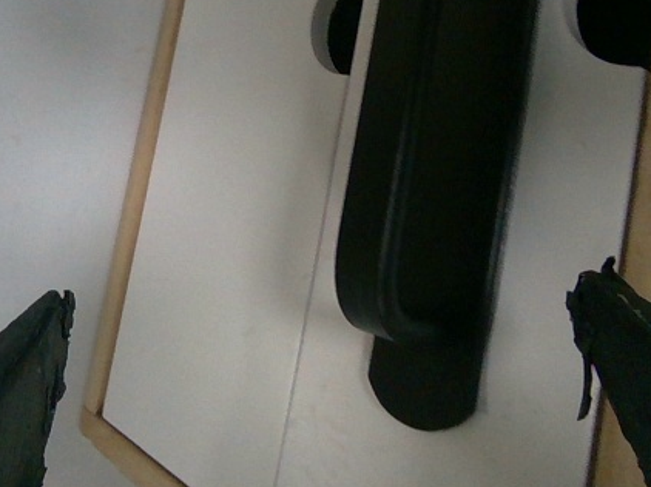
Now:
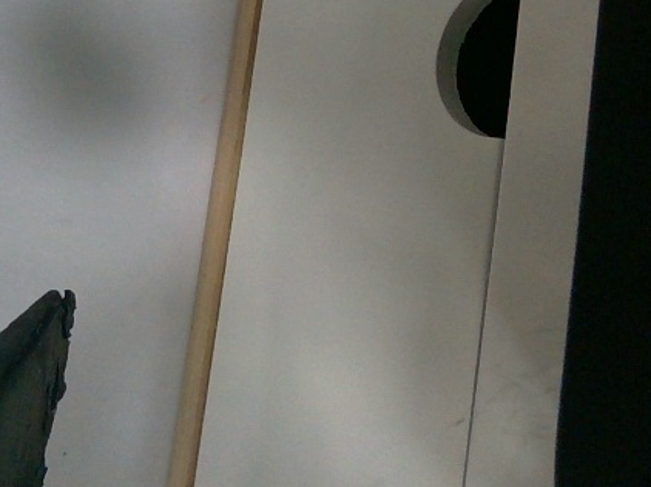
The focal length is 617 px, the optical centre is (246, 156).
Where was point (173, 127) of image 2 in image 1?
[112, 70]
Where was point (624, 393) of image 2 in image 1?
on the gripper
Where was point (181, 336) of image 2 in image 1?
[110, 245]
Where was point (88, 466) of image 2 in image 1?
hidden
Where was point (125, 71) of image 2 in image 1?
[74, 20]
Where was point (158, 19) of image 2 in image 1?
out of view
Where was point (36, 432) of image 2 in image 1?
on the gripper
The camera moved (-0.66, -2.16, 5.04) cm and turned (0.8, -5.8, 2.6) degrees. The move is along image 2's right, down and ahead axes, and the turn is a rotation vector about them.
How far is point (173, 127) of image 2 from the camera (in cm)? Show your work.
Same point in image 1: (112, 70)
Lens distortion: small
Corrected for the turn = (112, 70) rotated by (-0.8, 5.8, -2.6) degrees = (173, 85)
Disparity in y = 85 − 127 = -42 px
Pixels from centre = 85 − 156 = -71 px
Depth = (focal length × move down − pixels from centre × move ahead) ÷ disparity = (617 × (-2.16) − (-71) × 5.04) ÷ (-42) = (-1332.72 − (-357.84)) ÷ (-42) = -974.88 ÷ (-42) = 23.2 cm
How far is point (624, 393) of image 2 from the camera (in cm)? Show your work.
Same point in image 1: it moves with the camera, so can't triangulate
Depth by eye ≈ 7.7 cm
